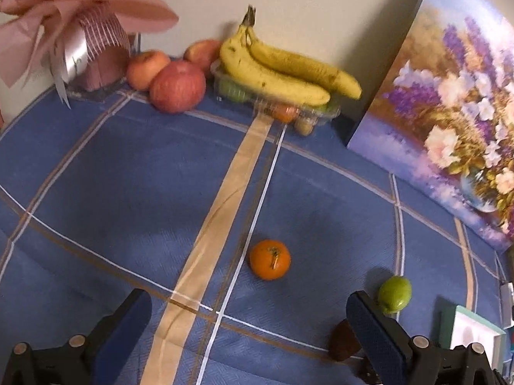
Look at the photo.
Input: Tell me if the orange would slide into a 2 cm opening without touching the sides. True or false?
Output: false
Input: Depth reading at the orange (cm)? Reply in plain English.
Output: The depth of the orange is 19.5 cm.
